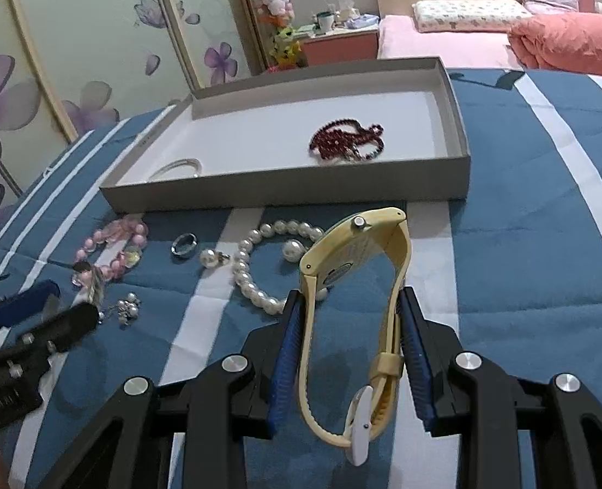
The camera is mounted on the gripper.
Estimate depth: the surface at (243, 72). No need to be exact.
The camera is 1985 mm from the surface at (243, 72).

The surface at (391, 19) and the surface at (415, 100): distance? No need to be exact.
The distance is about 1822 mm.

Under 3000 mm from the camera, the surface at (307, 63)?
Yes

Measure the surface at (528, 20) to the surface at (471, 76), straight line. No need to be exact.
I'd say 1040 mm.

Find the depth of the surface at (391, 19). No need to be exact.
Roughly 1633 mm.

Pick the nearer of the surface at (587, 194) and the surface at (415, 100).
The nearer one is the surface at (587, 194).

